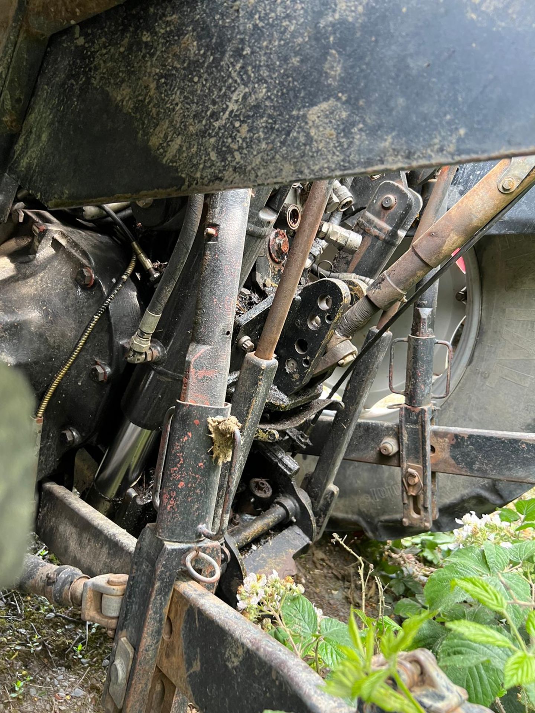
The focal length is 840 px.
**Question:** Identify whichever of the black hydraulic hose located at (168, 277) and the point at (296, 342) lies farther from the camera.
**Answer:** point at (296, 342)

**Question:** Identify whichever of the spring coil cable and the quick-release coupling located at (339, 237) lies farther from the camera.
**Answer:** quick-release coupling

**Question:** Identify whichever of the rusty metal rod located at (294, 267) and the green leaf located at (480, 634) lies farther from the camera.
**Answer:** rusty metal rod

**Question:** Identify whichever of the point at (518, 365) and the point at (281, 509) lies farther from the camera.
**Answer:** point at (518, 365)

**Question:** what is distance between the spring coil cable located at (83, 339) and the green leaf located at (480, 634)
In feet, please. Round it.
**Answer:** 2

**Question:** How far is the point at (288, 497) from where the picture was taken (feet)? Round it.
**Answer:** 5

